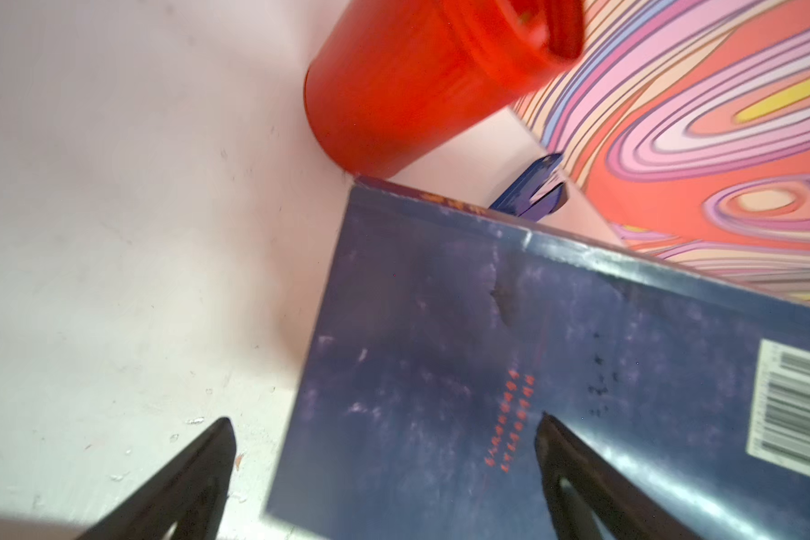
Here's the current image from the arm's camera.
required vertical fingertip shift to the red pen cup seen at column 422, row 61, wrist frame: up by 0.10m
the red pen cup seen at column 422, row 61 left/right of gripper: right
tool tip to the red pen cup seen at column 422, row 61 along axis: 0.11m
